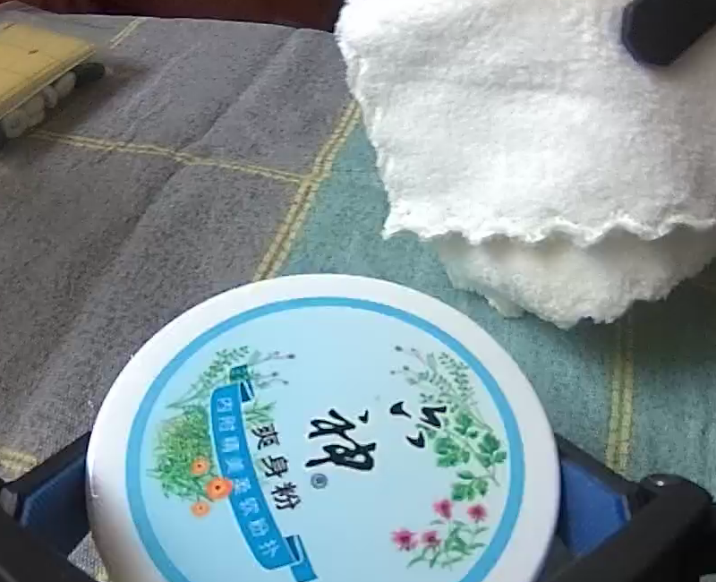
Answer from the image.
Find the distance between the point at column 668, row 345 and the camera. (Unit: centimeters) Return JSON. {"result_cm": 22.0}
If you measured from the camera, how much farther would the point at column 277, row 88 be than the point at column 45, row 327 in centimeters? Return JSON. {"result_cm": 10.4}
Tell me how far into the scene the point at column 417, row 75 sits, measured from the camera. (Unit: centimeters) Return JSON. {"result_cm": 17.7}
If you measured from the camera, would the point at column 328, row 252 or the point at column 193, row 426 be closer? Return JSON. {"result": "point at column 193, row 426"}
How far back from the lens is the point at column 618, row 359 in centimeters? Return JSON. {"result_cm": 21.6}
